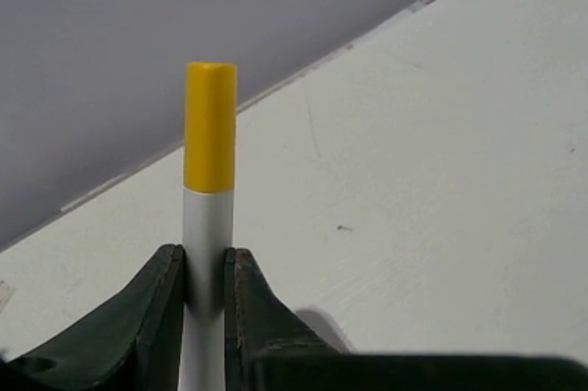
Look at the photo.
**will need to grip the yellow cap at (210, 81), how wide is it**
~1.2cm.

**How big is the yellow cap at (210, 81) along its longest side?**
~3.0cm.

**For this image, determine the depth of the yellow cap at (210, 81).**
~13.2cm.

